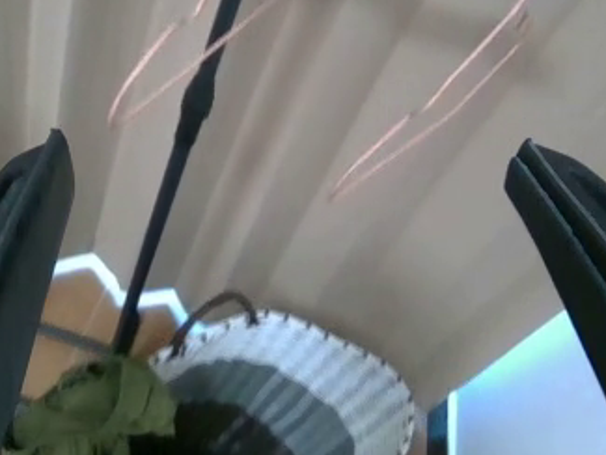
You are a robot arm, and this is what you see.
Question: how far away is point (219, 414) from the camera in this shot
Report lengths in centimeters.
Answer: It's roughly 115 centimeters from the lens.

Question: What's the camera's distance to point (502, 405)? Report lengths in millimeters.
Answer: Maybe 1175 millimeters.

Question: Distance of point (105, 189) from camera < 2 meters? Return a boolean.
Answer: True

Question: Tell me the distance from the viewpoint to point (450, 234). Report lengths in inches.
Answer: 46 inches.

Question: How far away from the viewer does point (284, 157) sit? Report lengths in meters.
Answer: Depth: 1.05 meters.

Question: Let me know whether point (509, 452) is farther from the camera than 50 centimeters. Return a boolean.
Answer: True

